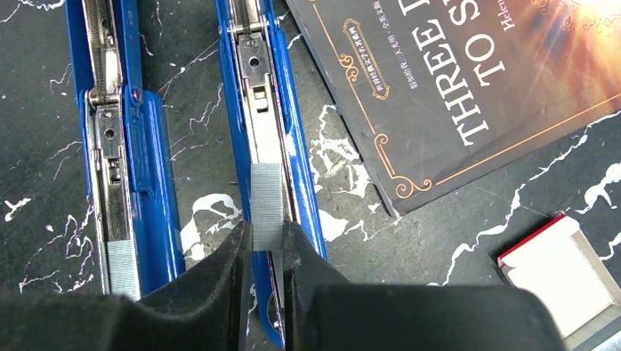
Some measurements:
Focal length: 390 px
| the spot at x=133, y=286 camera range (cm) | 15.5 |
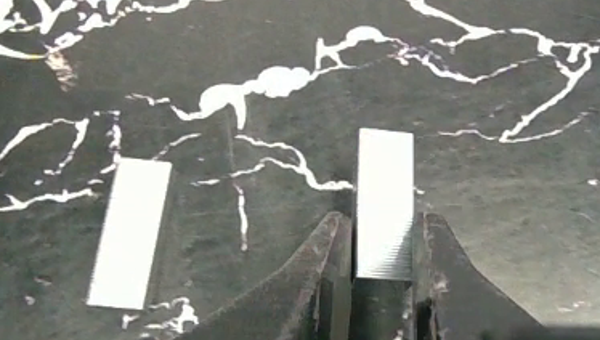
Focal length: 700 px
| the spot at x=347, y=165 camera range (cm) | 17.9 |
